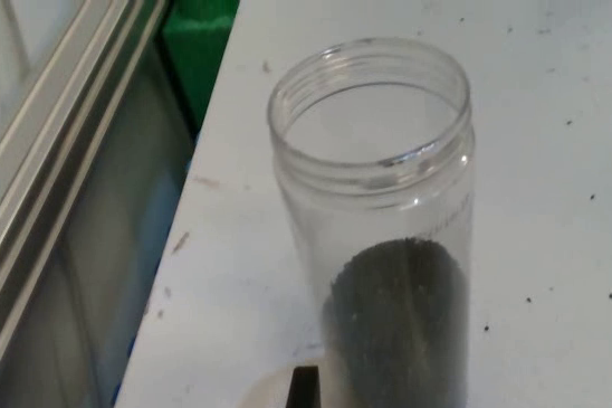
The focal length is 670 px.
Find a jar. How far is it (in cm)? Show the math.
Location: (371, 122)
Opposite edges: (299, 253), (470, 235)
Size in pixels = sqrt((470 - 299)^2 + (253 - 235)^2) = 172 px
True size: about 5.8 cm
Depth = focal length * true size / size in pixels = 670 * 5.8 / 172 = 22.6 cm
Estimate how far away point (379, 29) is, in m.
0.545
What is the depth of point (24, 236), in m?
0.483
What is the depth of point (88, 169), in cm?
58.1
